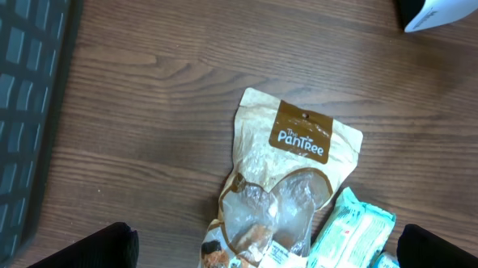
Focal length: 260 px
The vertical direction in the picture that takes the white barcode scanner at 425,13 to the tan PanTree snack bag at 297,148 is down.
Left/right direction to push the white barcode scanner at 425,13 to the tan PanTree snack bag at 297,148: left.
